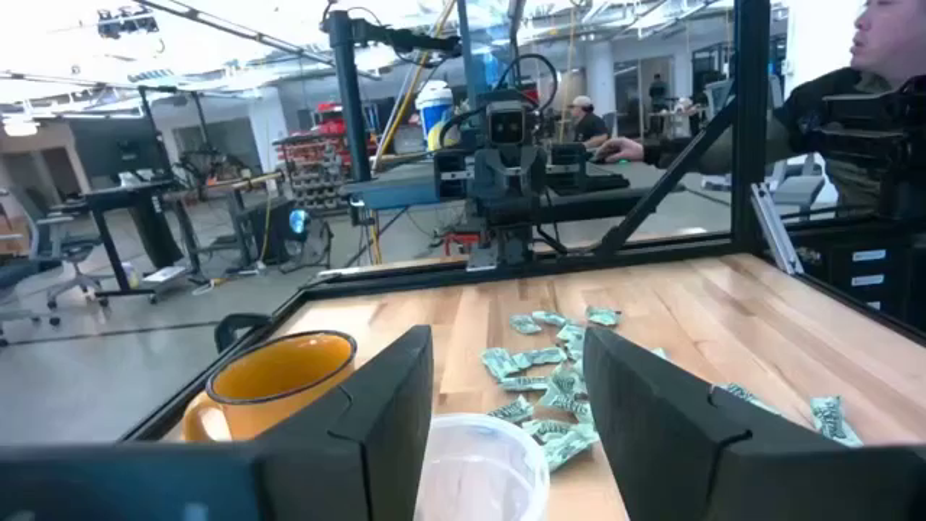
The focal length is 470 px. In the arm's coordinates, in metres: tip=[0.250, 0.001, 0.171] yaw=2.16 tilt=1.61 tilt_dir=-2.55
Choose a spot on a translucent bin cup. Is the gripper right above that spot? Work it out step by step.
Translucent bin cup: at (483, 471)
Going straight down, the gripper lands: below the image
Error right in the image: about -0.020 m
Error up in the image: about 0.117 m
Image right, in the arm's axes = (cos(yaw), sin(yaw)) = (cos(2.16), sin(2.16)) = (-0.556, 0.831)
Image up, in the arm's axes = (-sin(yaw), cos(yaw)) = (-0.831, -0.556)
Move = error right * image right + error up * image up = -0.020 * (-0.556, 0.831) + 0.117 * (-0.831, -0.556) = (-0.086, -0.082) m
Goal = tip + move = (0.250, 0.001) + (-0.086, -0.082) = (0.164, -0.081) m
Length of the move = sqrt((-0.086)^2 + (-0.082)^2) = 0.119 m
Lined up (within 0.02 m)? 0.119 >= 0.02, so no
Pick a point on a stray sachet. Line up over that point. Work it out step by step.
Stray sachet: at (828, 421)
Going straight down, the gripper lands: below the image
Error right in the image: about 0.217 m
Error up in the image: about 0.176 m
Image right, in the arm's axes = (cos(yaw), sin(yaw)) = (cos(2.16), sin(2.16)) = (-0.556, 0.831)
Image up, in the arm's axes = (-sin(yaw), cos(yaw)) = (-0.831, -0.556)
Move = error right * image right + error up * image up = 0.217 * (-0.556, 0.831) + 0.176 * (-0.831, -0.556) = (-0.267, 0.082) m
Goal = tip + move = (0.250, 0.001) + (-0.267, 0.082) = (-0.017, 0.083) m
Length of the move = sqrt((-0.267)^2 + 0.082^2) = 0.279 m
Lined up before the move (within 0.02 m)? 0.279 >= 0.02, so no
